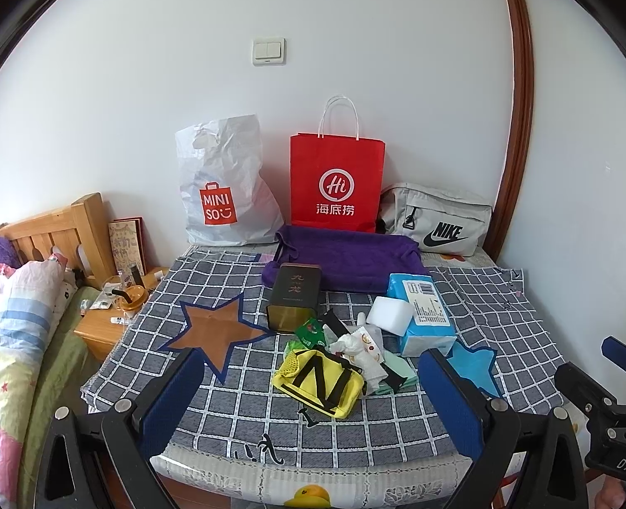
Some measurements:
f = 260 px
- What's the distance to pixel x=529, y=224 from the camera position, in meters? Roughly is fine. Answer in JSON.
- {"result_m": 0.61}
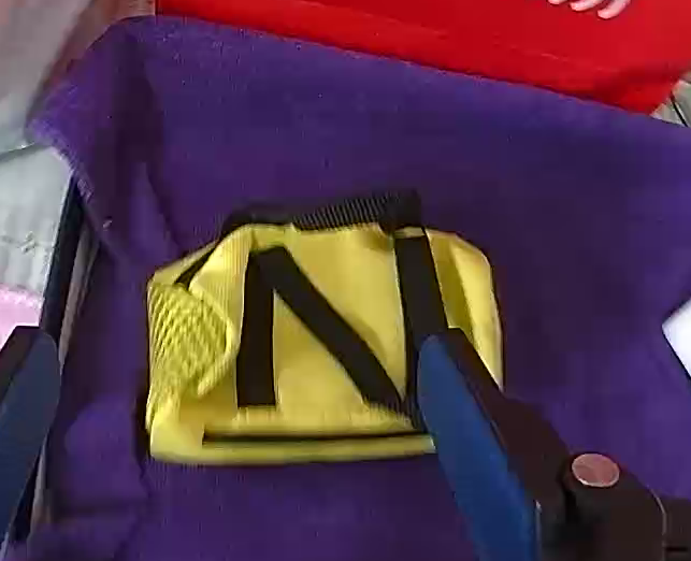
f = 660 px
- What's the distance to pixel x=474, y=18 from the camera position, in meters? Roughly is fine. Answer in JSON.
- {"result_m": 0.21}
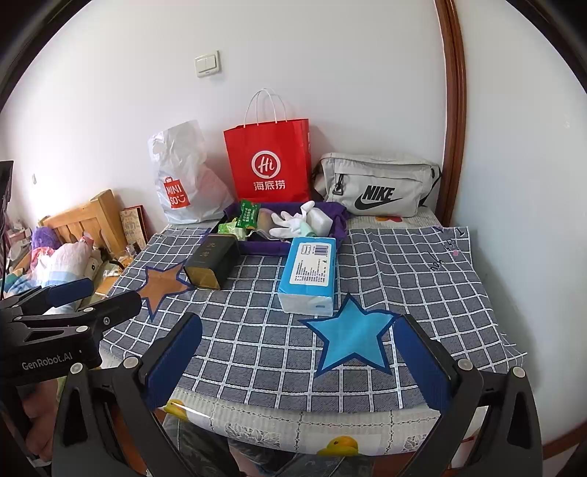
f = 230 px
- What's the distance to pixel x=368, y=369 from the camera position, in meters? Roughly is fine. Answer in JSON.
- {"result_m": 0.29}
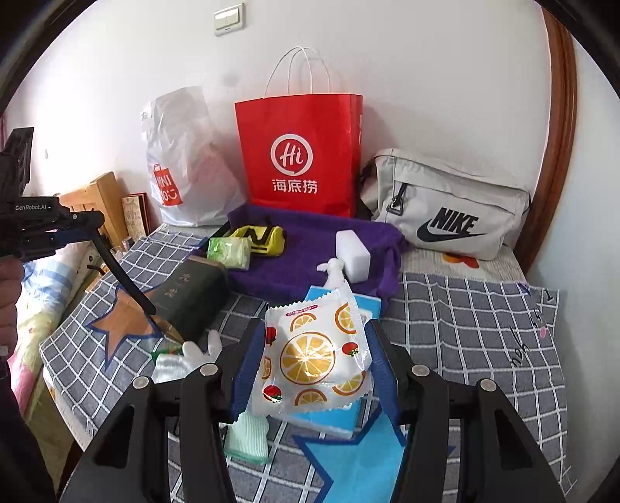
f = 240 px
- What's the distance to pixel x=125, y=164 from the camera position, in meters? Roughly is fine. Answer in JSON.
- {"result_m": 0.66}
